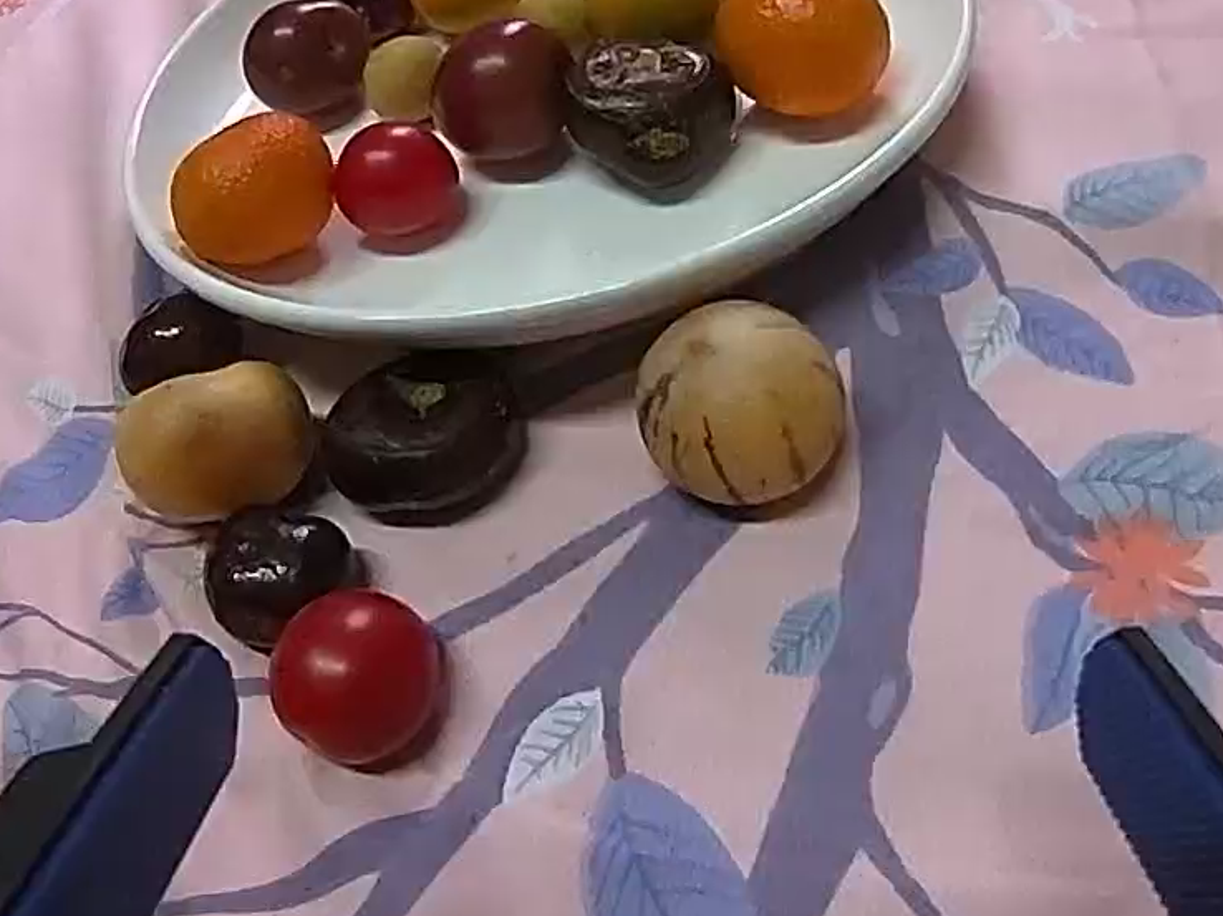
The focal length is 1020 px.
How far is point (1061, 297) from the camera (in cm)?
23.2
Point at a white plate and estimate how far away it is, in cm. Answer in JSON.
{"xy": [560, 254], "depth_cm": 25.6}
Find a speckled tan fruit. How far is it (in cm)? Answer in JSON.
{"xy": [744, 411], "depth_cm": 19.0}
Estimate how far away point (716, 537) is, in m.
0.206
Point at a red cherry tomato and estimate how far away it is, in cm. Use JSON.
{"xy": [358, 665], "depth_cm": 17.3}
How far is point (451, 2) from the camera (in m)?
0.311
